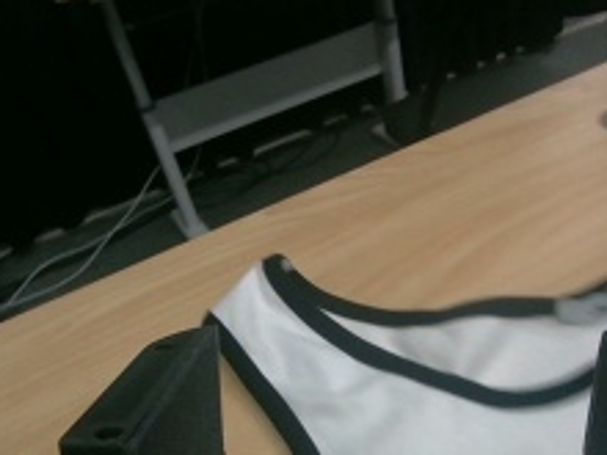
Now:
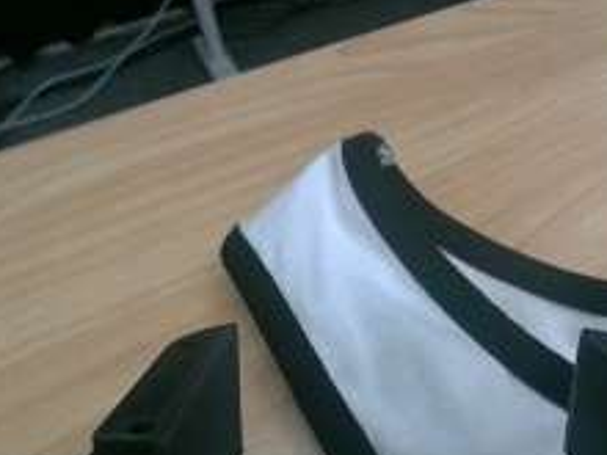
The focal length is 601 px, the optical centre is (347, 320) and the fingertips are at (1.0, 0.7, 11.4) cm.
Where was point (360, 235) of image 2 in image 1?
[279, 309]
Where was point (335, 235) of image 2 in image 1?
[264, 310]
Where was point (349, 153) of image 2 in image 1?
[267, 268]
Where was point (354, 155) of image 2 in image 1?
[269, 269]
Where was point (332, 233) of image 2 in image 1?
[261, 309]
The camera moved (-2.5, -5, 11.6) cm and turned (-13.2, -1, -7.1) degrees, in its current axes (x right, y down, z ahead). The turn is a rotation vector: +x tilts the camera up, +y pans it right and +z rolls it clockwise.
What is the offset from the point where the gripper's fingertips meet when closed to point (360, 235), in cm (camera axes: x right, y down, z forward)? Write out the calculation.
Same point in image 1: (279, 309)
Lens distortion: small
Without the rotation = (279, 309) rotated by (13.2, 1, 7.1) degrees = (298, 160)
Parallax in y = 160 - 235 = -75 px
Pixels from centre = 160 - 320 = -160 px
Depth = (focal length * move down - pixels from centre * move ahead) / parallax = (601 * (-5) - (-160) * 11.6) / (-75) = (-3005 - (-1856)) / (-75) = -1149 / (-75) = 15.3 cm
Right of the camera = (x - centre x) * depth / focal length = (360 - 347) * 15.3 / 601 = 0.3 cm
Down from the camera = (y - centre y) * depth / focal length = (235 - 320) * 15.3 / 601 = -2.2 cm
Offset = (right, down, depth) - fingertips = (0.3, -2.2, 15.3) - (1.0, 0.7, 11.4) = (-0.7, -2.9, 3.9) cm
Between the fingers? no
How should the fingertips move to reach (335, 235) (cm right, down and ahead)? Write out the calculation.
Same point in image 1: (264, 310)
Lens distortion: small
Without the rotation = (264, 310) rotated by (13.2, 1, 7.1) degrees = (283, 159)
Parallax in y = 159 - 235 = -76 px
Pixels from centre = 159 - 320 = -161 px
Depth = (focal length * move down - pixels from centre * move ahead) / parallax = (601 * (-5) - (-161) * 11.6) / (-76) = (-3005 - (-1867.6)) / (-76) = -1137.4 / (-76) = 15.0 cm
Right of the camera = (x - centre x) * depth / focal length = (335 - 347) * 15.0 / 601 = -0.3 cm
Down from the camera = (y - centre y) * depth / focal length = (235 - 320) * 15.0 / 601 = -2.1 cm
Offset = (right, down, depth) - fingertips = (-0.3, -2.1, 15.0) - (1.0, 0.7, 11.4) = (-1.3, -2.8, 3.6) cm
Between the fingers? no
